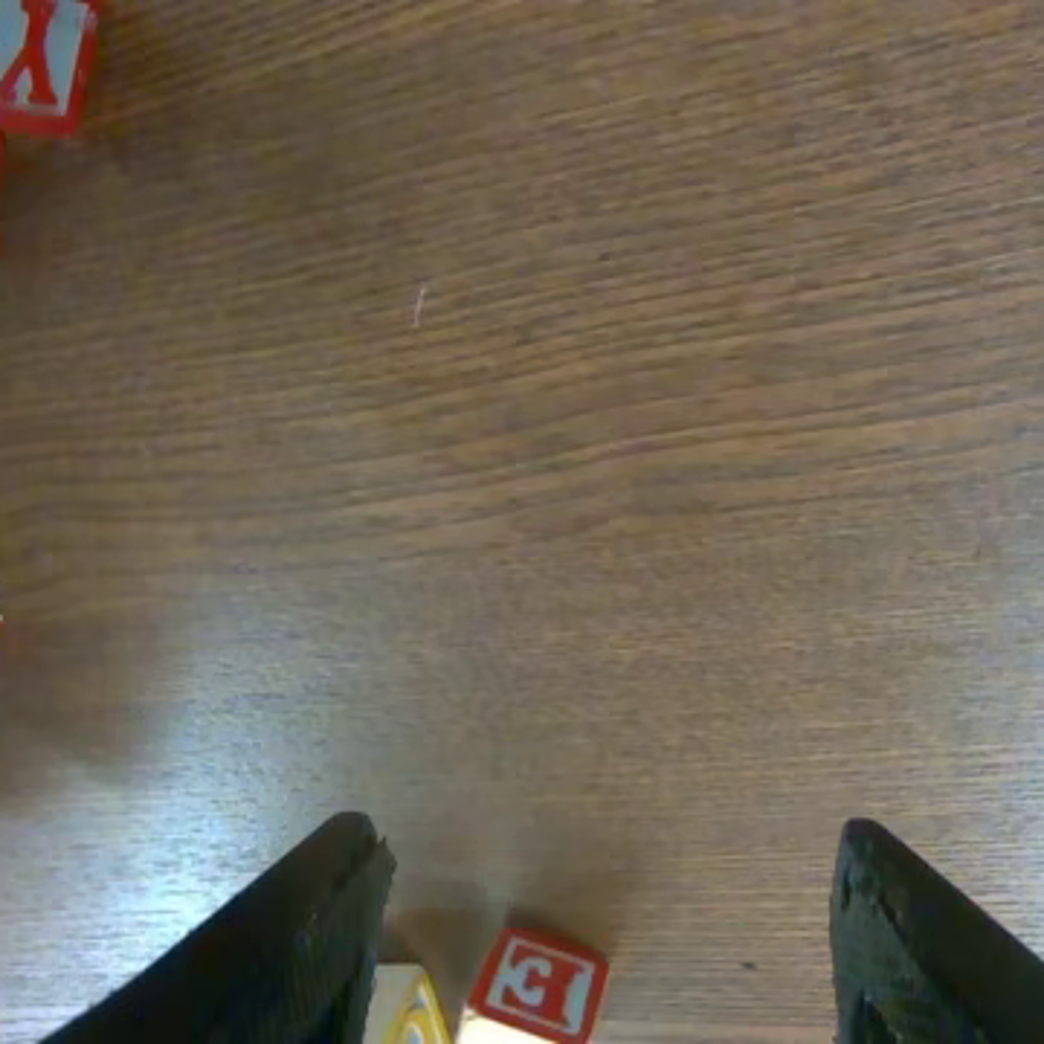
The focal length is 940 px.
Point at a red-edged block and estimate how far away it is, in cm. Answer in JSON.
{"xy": [540, 984], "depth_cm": 23.1}
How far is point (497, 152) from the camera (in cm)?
18.6
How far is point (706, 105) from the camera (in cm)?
17.5
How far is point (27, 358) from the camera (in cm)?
22.3
